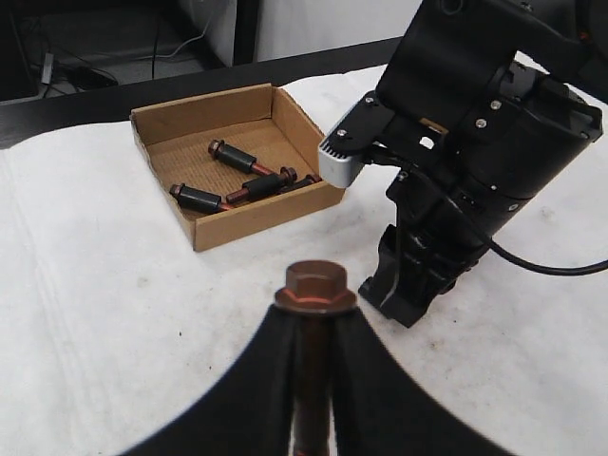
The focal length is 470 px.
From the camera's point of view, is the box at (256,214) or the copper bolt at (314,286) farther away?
the box
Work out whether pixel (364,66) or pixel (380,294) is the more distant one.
pixel (364,66)
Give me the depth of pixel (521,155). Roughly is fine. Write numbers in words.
twenty-four centimetres
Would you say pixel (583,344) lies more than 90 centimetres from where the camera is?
no
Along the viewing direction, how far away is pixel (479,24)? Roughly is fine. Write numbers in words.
twenty-two centimetres
